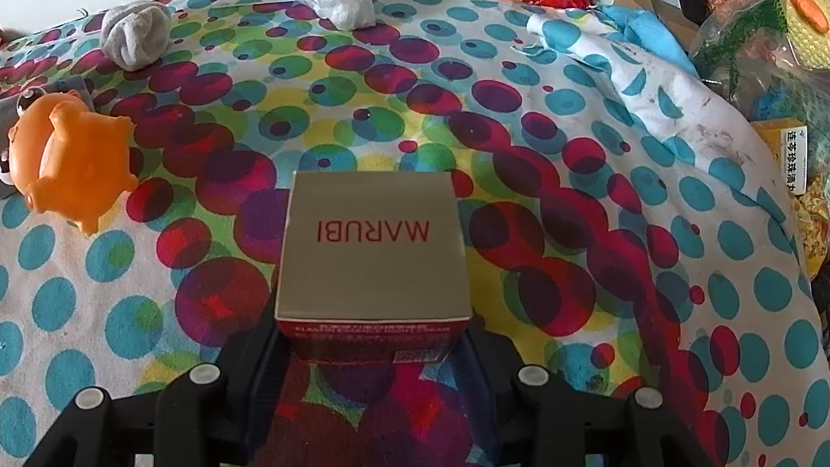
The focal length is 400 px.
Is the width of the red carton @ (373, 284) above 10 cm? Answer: no
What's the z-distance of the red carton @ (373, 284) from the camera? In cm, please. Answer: ~8.9 cm
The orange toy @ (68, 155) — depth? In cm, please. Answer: ~11.6 cm
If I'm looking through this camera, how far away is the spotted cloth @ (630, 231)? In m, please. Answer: ~0.147 m
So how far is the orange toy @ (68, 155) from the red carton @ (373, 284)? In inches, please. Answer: ~4.7 in
